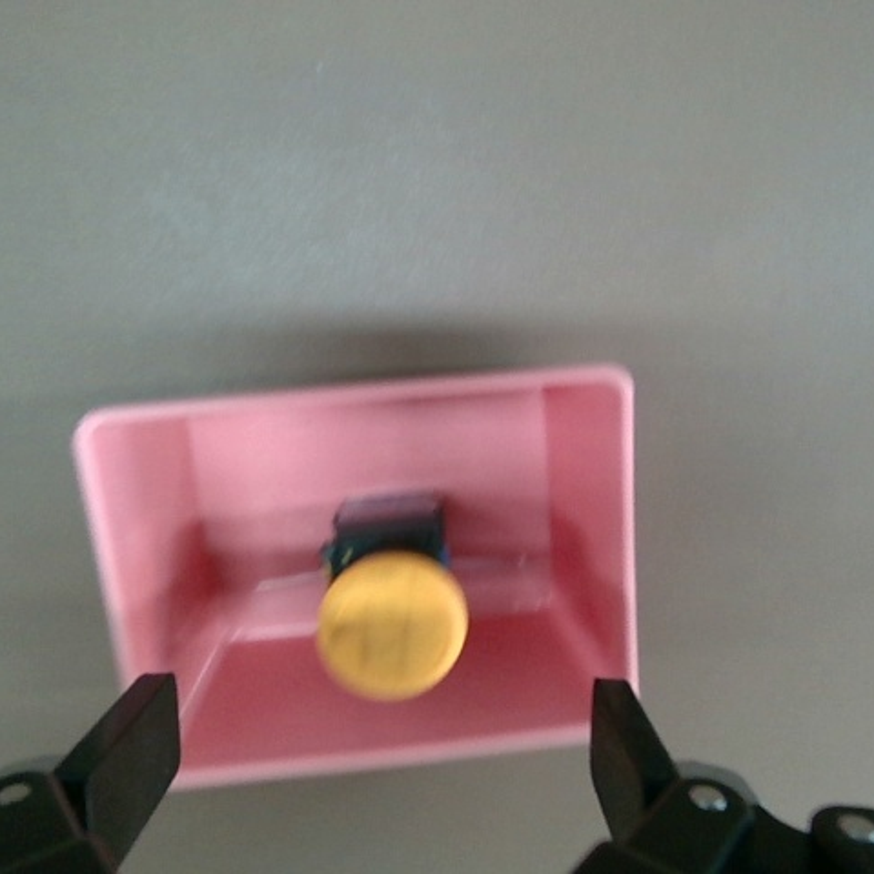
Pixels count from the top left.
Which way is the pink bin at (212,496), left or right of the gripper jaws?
left
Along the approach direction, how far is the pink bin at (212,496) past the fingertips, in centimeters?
9.2
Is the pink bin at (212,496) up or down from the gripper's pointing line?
up
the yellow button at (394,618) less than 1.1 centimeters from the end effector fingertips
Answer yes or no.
no
